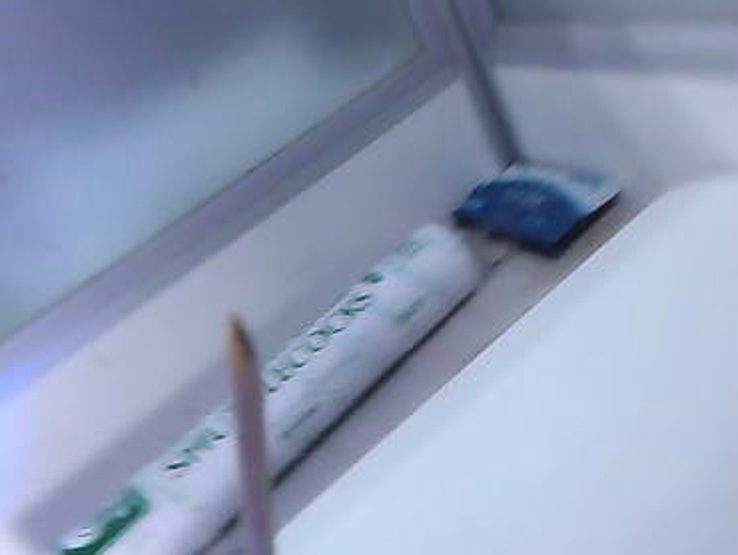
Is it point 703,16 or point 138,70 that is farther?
point 138,70

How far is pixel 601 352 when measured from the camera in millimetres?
539

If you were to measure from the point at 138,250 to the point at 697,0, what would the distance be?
43.3 cm

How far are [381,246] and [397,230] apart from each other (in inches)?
0.83

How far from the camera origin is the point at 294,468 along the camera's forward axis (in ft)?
2.19

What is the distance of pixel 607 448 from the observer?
47.9 cm

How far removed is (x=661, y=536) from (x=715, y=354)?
4.80 inches

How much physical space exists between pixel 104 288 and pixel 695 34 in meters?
0.45

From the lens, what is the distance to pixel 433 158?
31.78 inches

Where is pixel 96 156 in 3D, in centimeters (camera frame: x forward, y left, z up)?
(66.8, 19.9, 8.9)

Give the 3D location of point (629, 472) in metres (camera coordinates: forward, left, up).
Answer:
(0.461, -0.132, -0.099)

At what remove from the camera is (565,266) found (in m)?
0.73

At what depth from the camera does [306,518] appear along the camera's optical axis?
53.5 cm

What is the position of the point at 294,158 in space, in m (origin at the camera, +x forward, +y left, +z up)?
(0.734, 0.061, 0.096)

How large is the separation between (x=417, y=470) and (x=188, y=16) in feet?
1.24

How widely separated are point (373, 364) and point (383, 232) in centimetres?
16.0

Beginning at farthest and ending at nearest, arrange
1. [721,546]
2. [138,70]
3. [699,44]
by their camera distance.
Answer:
[138,70]
[699,44]
[721,546]

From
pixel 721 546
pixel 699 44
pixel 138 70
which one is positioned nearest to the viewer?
pixel 721 546

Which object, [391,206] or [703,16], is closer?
[703,16]

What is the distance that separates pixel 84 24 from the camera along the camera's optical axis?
64.1 cm

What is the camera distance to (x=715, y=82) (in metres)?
0.59

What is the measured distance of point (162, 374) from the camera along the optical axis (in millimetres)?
718

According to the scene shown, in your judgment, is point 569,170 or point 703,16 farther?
point 569,170
